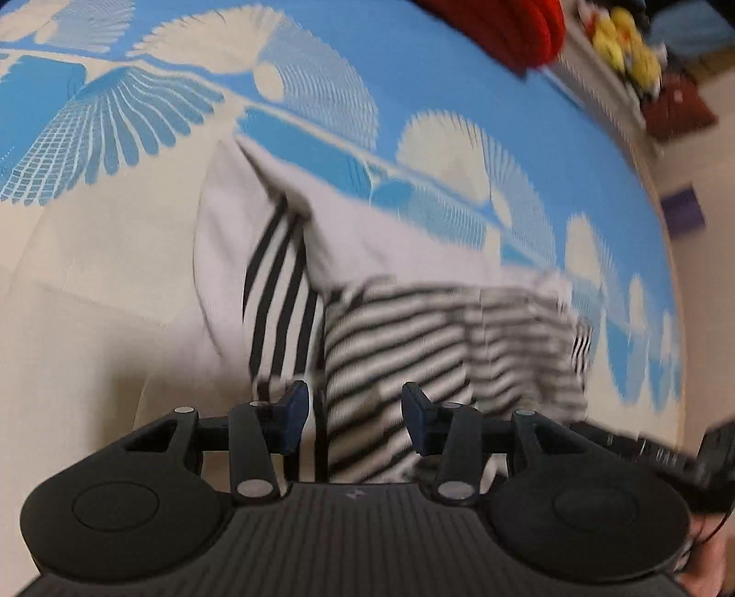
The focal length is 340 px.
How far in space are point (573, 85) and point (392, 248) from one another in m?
1.019

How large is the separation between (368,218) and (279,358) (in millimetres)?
122

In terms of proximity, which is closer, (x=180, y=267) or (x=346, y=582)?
(x=346, y=582)

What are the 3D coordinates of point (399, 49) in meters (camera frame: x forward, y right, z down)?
(0.350, 0.052, -0.338)

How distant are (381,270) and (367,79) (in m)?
0.231

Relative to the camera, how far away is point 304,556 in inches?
1.70

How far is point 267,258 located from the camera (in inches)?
8.59

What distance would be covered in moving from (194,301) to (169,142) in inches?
4.82

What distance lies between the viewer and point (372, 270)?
23.4 cm

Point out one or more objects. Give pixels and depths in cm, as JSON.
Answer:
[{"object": "blue-and-cream patterned bedspread", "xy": [322, 60], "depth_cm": 28.3}]

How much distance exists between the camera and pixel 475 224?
1.114 ft

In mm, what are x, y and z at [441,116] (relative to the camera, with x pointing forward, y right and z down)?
(354, 97, -228)

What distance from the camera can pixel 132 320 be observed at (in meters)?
0.172

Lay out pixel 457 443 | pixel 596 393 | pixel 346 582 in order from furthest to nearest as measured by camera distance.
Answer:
1. pixel 596 393
2. pixel 457 443
3. pixel 346 582

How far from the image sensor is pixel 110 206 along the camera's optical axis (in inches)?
6.84

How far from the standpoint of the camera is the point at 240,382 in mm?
194

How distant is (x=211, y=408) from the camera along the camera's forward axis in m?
0.184

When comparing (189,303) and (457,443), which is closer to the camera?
(457,443)
